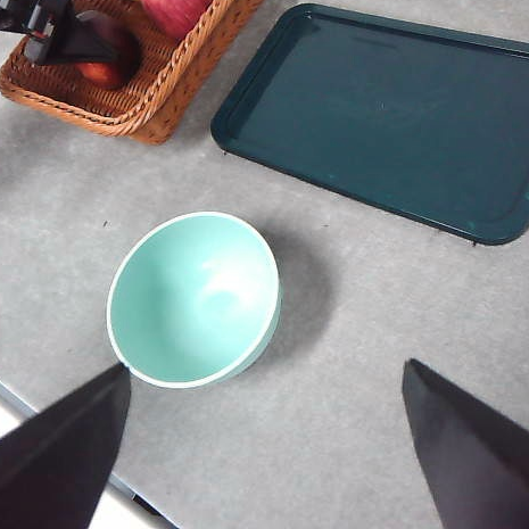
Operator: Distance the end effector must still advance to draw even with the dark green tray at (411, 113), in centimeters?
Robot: approx. 30.5 centimeters
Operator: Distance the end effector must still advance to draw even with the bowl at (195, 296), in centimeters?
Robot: approx. 23.0 centimeters
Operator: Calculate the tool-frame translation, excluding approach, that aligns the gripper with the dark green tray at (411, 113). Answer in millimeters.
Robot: right: 112 millimeters, then up: 30 millimeters
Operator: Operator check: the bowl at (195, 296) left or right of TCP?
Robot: left
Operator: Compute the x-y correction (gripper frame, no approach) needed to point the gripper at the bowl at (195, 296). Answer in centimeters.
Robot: left: 5.2 centimeters, then down: 9.0 centimeters
